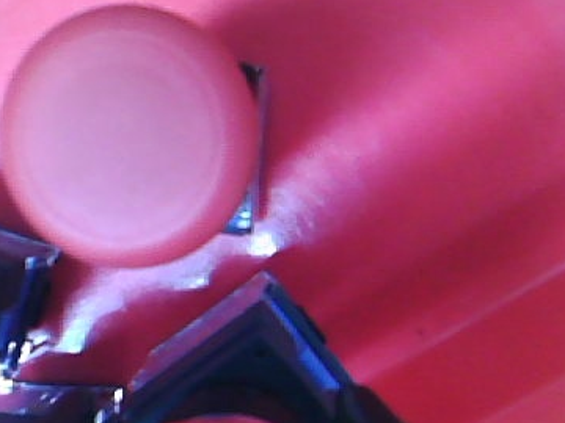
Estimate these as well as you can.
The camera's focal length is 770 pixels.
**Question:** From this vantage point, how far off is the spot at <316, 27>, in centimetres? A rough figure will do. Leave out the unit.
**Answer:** 18

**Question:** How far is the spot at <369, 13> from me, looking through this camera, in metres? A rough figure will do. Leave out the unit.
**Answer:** 0.18

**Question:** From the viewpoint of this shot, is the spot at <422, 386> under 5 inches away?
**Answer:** Nope.

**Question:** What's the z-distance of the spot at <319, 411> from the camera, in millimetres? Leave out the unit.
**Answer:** 130

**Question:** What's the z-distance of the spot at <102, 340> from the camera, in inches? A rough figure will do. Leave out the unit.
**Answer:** 7

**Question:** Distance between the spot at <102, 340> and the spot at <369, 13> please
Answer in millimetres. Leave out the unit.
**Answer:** 102

